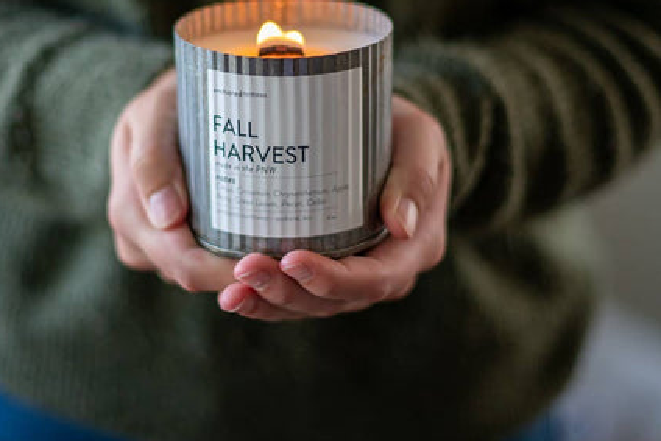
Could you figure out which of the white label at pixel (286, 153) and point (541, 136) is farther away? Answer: point (541, 136)
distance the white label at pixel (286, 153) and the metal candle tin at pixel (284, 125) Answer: 11 millimetres
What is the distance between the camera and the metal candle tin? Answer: 527 millimetres
